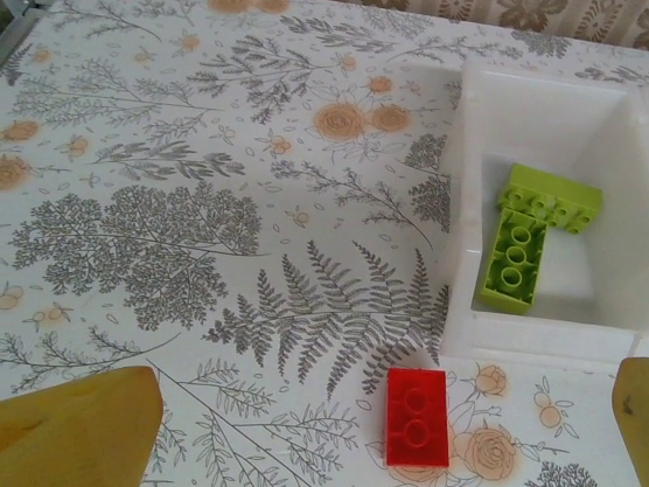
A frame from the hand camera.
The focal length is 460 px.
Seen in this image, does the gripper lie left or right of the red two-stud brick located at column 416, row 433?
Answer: Left.
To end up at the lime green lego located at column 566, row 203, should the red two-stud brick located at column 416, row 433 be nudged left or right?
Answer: Right.
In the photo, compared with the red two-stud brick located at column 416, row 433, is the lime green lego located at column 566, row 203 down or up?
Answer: Up.
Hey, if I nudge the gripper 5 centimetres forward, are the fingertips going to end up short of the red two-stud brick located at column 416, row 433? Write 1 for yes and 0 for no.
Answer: 1
